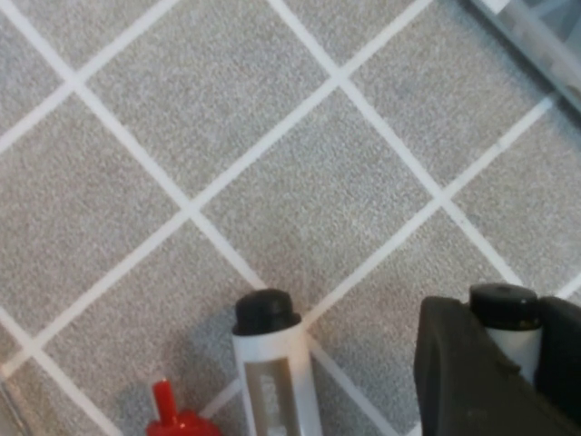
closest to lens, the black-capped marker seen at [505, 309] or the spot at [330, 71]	The black-capped marker seen at [505, 309]
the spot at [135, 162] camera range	5.1 inches
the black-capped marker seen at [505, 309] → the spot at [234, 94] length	3.0 inches
